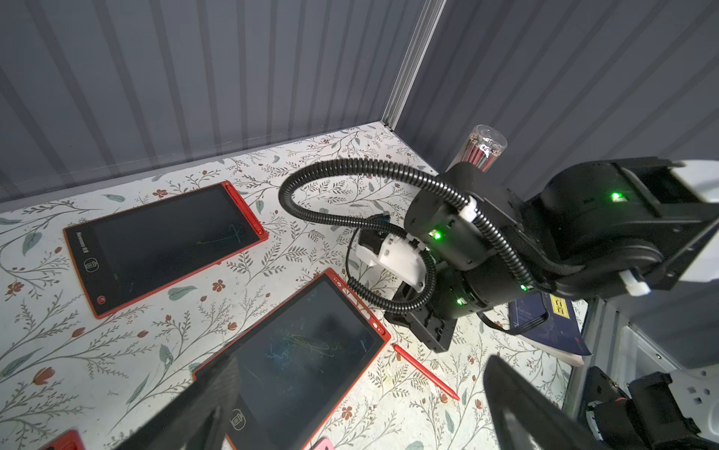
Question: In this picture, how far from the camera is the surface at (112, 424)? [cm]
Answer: 25.1 centimeters

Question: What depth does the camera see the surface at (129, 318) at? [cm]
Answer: 30.7 centimeters

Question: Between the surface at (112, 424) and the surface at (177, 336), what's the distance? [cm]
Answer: 8.5 centimeters

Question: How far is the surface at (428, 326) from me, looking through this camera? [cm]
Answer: 26.0 centimeters

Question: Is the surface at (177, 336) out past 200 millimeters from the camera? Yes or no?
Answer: Yes

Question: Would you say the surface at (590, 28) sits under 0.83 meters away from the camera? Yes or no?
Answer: Yes

